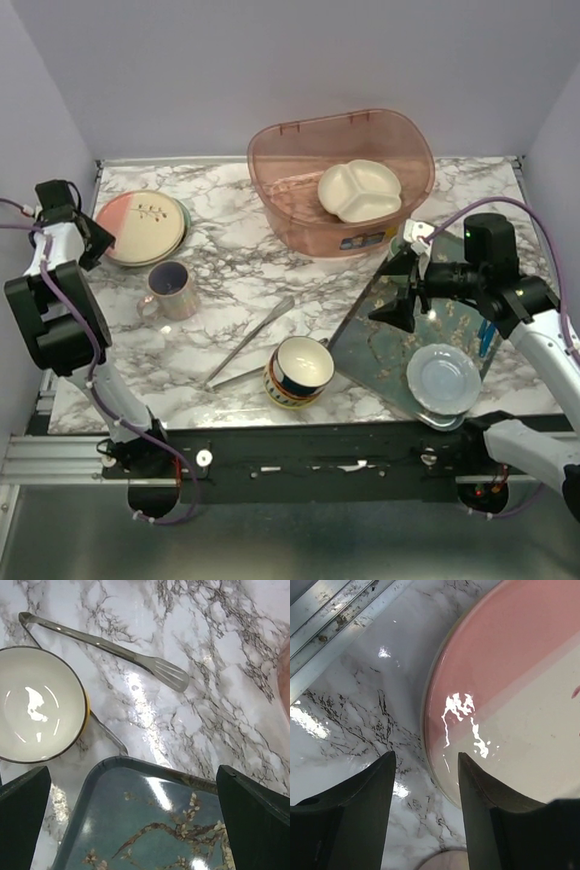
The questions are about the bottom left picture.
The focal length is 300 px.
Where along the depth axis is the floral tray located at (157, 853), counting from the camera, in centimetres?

~33.9 cm

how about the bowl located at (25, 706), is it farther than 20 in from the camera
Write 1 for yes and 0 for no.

0

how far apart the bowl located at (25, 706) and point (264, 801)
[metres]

~0.259 m

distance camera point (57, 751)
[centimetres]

~28.9 cm

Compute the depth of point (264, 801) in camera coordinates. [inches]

~3.7 in

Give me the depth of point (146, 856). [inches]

~13.3 in

